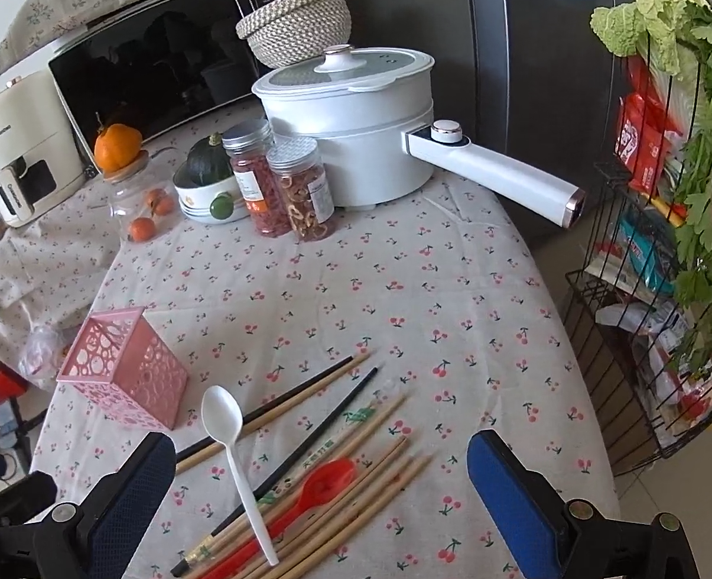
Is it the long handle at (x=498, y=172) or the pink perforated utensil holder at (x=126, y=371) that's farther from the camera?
The long handle.

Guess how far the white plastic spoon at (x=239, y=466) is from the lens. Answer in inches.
~9.9 inches.

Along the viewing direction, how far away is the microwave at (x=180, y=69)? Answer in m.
~0.497 meters.

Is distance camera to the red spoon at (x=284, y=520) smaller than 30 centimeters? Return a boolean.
True

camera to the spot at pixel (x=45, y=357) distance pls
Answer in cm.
~53.7 centimeters.

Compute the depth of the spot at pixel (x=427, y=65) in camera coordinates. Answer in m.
~0.365 meters.

